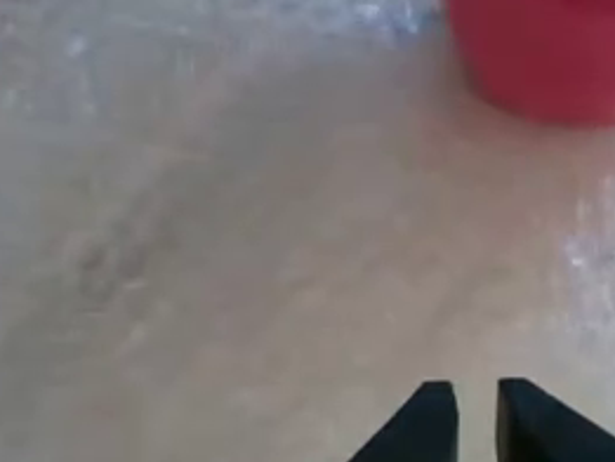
Give me the depth of the point at (118,232). (in cm)
Answer:
18.4
what depth is the point at (599,364) at
(in cm)
Answer:
15.9
what is distance between the point at (545,93) and the point at (375,416)
(in cm)
Answer:
8.5
The point at (375,416) vs the point at (293,31), which is nearer the lens?
Answer:
point at (375,416)
What's the depth to the point at (432,218) (cm)?
Answer:
18.1
Estimate how far from the lens the point at (528,34) is. (in cm)
Answer:
16.4
The point at (545,93) — depth (cm)?
Answer:
17.8
